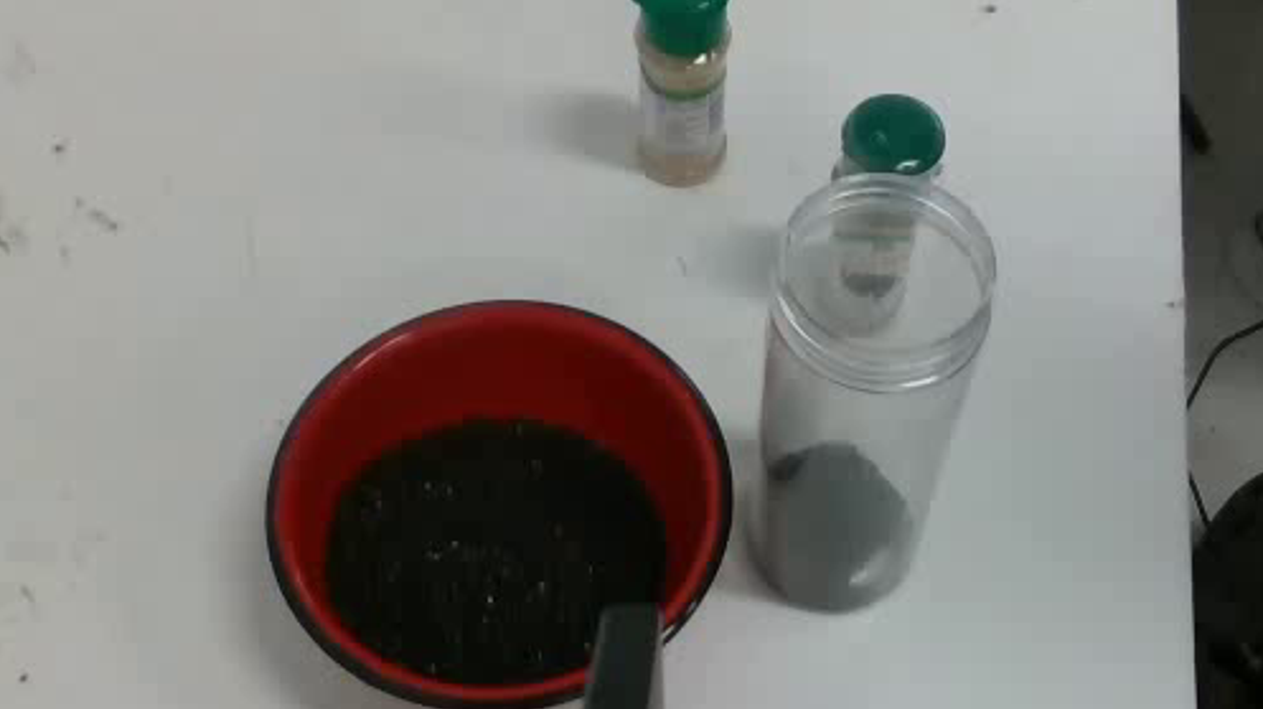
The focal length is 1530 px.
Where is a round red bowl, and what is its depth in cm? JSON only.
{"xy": [552, 364], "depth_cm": 56.4}
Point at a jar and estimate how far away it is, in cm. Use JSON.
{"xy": [862, 402], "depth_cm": 43.5}
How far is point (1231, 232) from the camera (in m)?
1.341
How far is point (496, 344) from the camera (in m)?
0.559
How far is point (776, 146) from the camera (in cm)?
67.1
